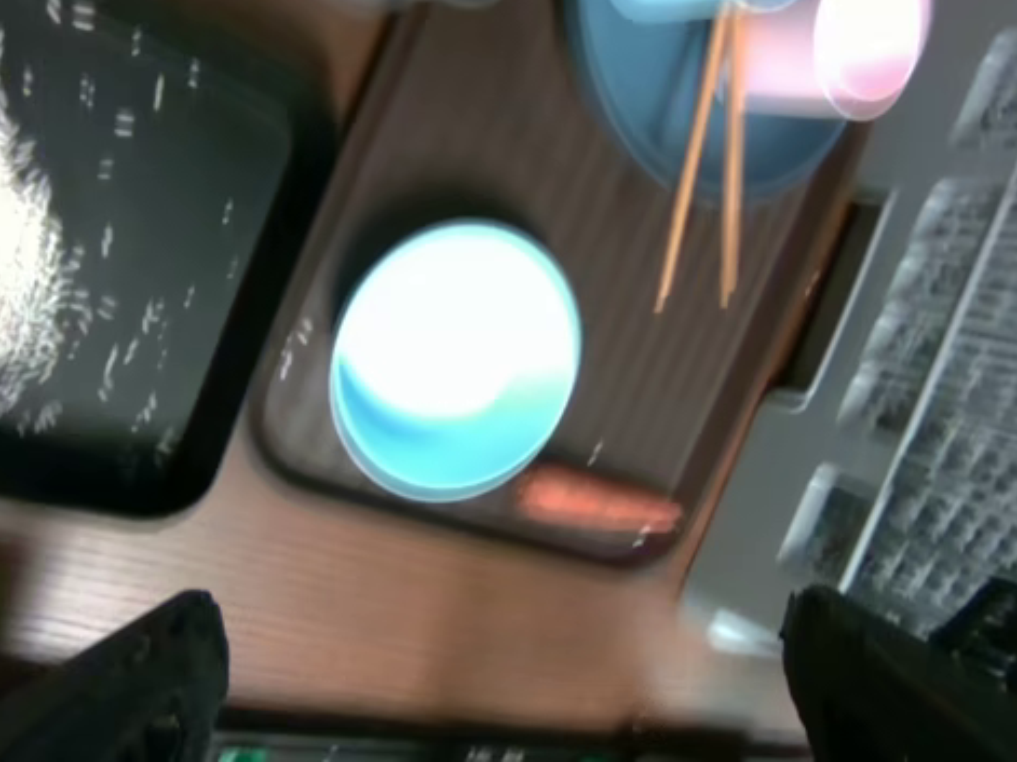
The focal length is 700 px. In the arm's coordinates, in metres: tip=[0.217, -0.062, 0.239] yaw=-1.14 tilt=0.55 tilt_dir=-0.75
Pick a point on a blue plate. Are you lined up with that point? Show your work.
Blue plate: pixel (458, 331)
Going straight down, the gripper lands at: (217, 325)
Error right in the picture ≈ 0.111 m
Error up in the picture ≈ -0.010 m
Picture right, in the arm's axes = (cos(yaw), sin(yaw)) = (cos(-1.14), sin(-1.14)) = (0.418, -0.909)
Picture up, in the arm's axes = (-sin(yaw), cos(yaw)) = (0.909, 0.418)
Move = error right · picture right + error up · picture up = 0.111 · (0.418, -0.909) + (-0.010) · (0.909, 0.418) = (0.037, -0.105) m
Target = tip + move = (0.217, -0.062) + (0.037, -0.105) = (0.254, -0.167) m
Distance to move = √(0.037² + (-0.105)²) = 0.111 m
Lined up (within 0.02 m)? 0.111 ≥ 0.02, so no
